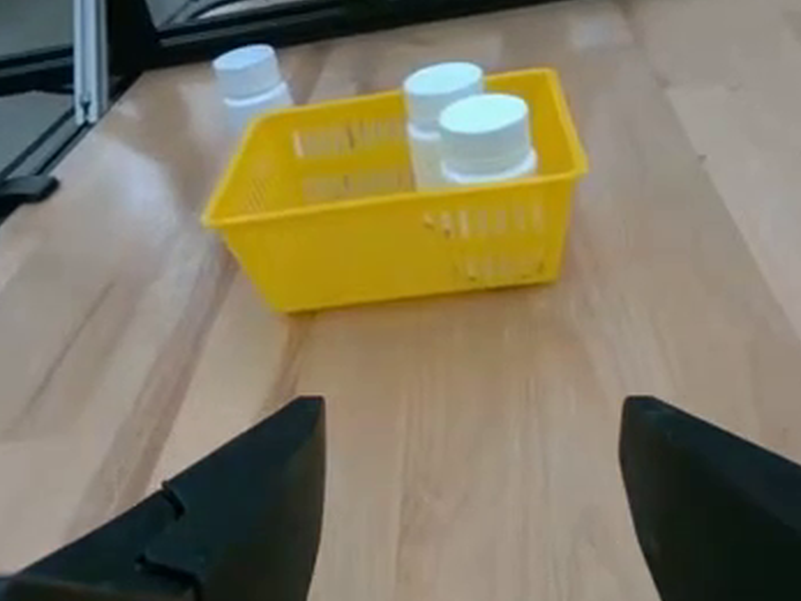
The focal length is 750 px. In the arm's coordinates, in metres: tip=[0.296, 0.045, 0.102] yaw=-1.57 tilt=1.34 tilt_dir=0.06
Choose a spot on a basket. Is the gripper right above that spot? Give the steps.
Basket: at (395, 225)
Spot straight below the gripper: below the picture
Offset right in the picture ~ -0.027 m
Offset up in the picture ~ 0.183 m
Picture right, in the arm's axes = (cos(yaw), sin(yaw)) = (cos(-1.57), sin(-1.57)) = (0.001, -1.000)
Picture up, in the arm's axes = (-sin(yaw), cos(yaw)) = (1.000, 0.001)
Move = offset right * picture right + offset up * picture up = -0.027 * (0.001, -1.000) + 0.183 * (1.000, 0.001) = (0.183, 0.027) m
Target = tip + move = (0.296, 0.045) + (0.183, 0.027) = (0.479, 0.072) m
Distance to move = sqrt(0.183**2 + 0.027**2) = 0.185 m
Lined up (within 0.02 m)? 0.185 >= 0.02, so no
